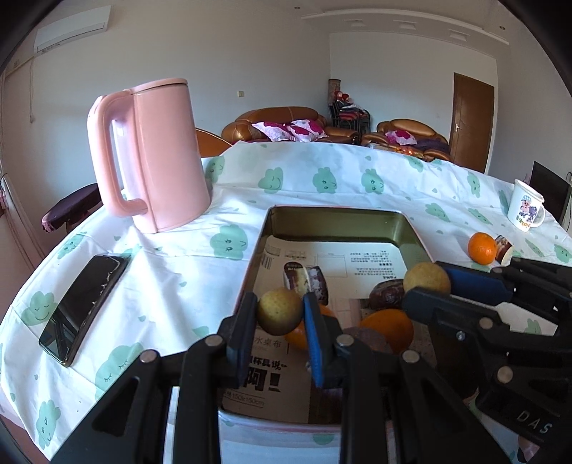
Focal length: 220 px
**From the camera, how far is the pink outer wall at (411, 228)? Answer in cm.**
I'd say 18.9 cm.

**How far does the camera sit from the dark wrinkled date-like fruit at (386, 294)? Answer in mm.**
It's roughly 142 mm from the lens.

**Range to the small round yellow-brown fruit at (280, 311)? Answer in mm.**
The small round yellow-brown fruit at (280, 311) sits about 105 mm away.

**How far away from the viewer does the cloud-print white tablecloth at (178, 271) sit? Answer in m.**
0.214 m.

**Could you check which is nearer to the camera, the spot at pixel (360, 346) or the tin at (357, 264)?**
The spot at pixel (360, 346) is closest.

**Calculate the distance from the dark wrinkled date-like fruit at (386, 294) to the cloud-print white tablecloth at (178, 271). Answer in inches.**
I'd say 7.8 in.

